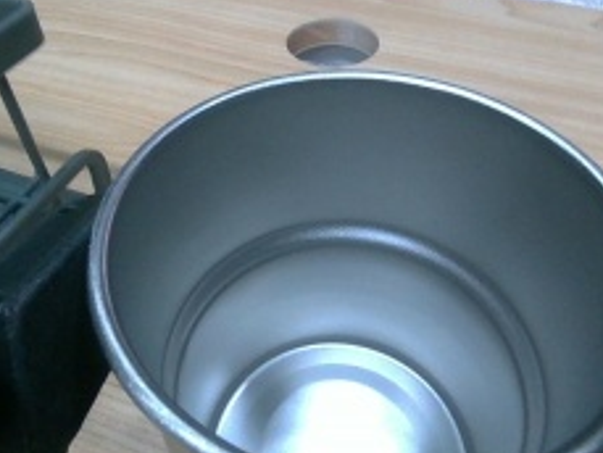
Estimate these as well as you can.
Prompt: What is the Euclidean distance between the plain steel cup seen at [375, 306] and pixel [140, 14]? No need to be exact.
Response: Roughly 11 inches.

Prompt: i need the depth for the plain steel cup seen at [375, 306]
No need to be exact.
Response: Roughly 5 inches.

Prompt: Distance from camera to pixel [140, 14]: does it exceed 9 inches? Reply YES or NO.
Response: YES.

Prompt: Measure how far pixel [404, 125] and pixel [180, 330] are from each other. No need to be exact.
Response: Roughly 2 inches.

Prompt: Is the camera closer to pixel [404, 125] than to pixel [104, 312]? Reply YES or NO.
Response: NO.

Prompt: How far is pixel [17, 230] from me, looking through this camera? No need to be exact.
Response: Roughly 5 inches.

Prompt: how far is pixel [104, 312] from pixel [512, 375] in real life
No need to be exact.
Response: Roughly 3 inches.

